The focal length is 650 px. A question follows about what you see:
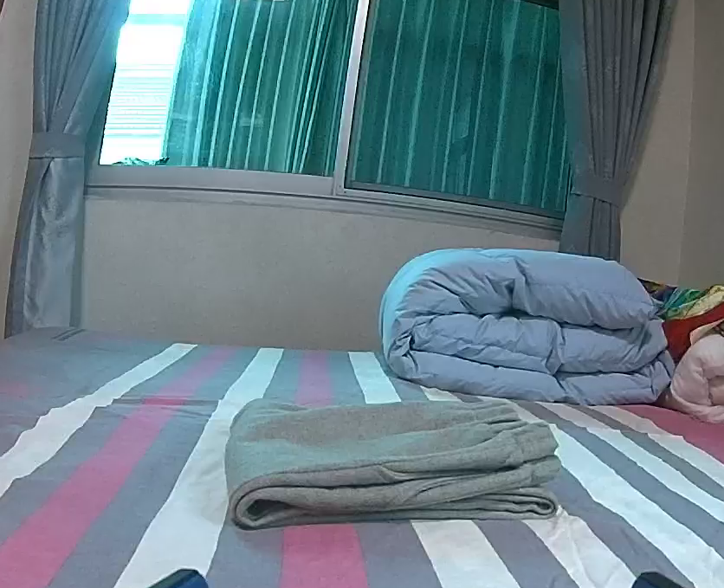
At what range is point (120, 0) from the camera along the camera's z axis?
173.2 cm

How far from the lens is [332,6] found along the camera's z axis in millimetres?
2020

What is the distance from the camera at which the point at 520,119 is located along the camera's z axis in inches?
83.68

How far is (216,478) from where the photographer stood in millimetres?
543

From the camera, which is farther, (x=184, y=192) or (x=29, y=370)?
(x=184, y=192)

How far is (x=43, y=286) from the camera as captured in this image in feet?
5.516

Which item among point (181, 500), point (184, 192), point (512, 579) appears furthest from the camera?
point (184, 192)

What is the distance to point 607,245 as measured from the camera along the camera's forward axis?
197.0cm

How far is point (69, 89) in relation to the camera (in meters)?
1.683

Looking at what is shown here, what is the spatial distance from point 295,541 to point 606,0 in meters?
2.107

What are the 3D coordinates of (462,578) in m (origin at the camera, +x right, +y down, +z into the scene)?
(0.063, 0.182, 0.381)

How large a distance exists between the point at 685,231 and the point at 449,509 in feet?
6.413

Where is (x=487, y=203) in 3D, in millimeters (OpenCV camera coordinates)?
(406, -309, 2100)

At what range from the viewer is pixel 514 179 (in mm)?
2127

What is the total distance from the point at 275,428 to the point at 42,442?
0.826ft

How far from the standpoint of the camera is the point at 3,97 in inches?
69.19

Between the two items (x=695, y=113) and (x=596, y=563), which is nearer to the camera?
(x=596, y=563)

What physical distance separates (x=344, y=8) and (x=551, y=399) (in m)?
1.548

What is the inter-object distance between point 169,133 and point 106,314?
601 mm

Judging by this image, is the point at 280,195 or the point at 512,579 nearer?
the point at 512,579

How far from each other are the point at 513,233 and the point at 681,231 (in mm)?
633

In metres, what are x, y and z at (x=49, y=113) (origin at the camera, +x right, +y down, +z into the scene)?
(-0.908, -0.562, 1.681)

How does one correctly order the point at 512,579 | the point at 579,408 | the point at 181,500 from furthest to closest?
the point at 579,408, the point at 181,500, the point at 512,579
